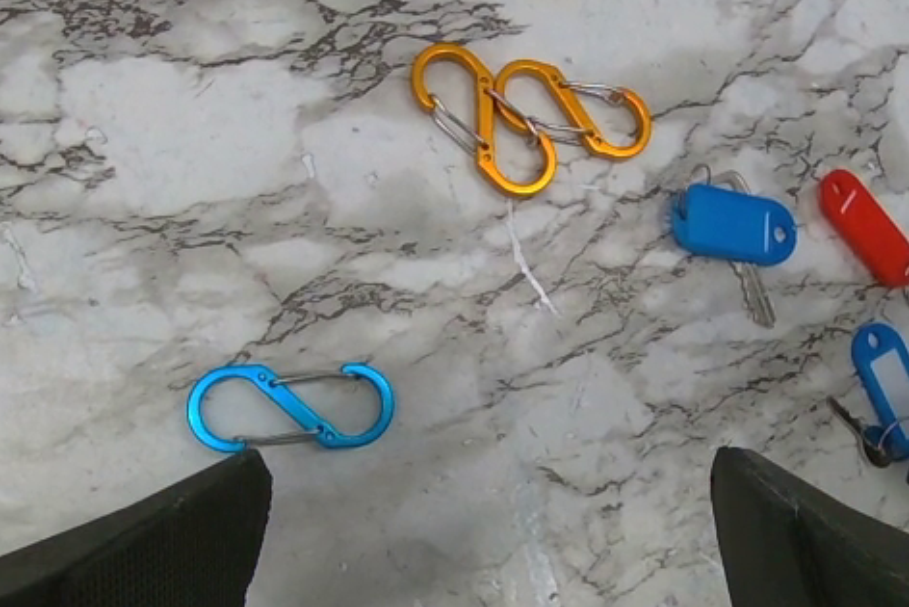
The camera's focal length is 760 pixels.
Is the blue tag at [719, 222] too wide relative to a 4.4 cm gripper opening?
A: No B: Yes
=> A
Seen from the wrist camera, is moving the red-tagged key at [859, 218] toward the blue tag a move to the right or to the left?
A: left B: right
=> A
